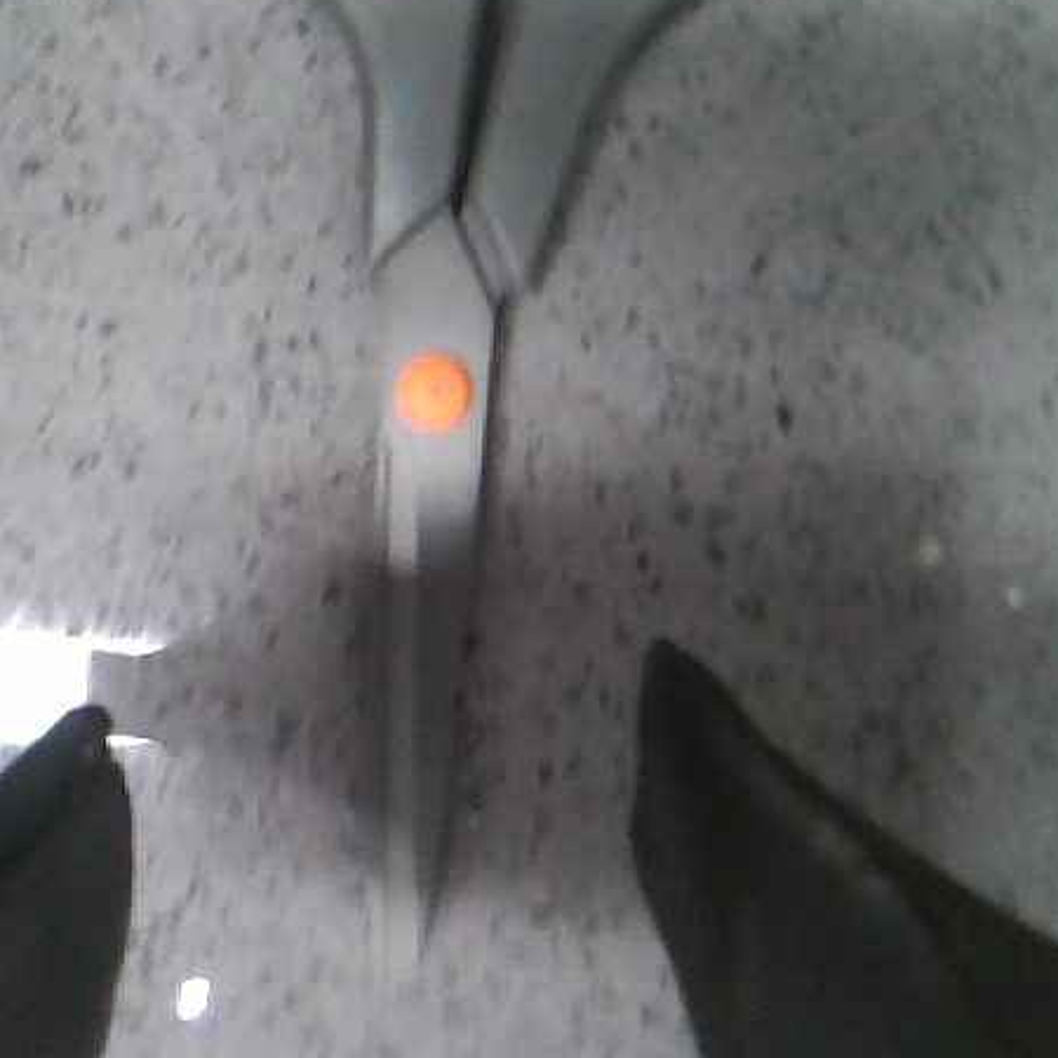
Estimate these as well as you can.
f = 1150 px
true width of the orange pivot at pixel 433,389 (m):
0.011
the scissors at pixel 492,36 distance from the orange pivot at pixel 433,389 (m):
0.049
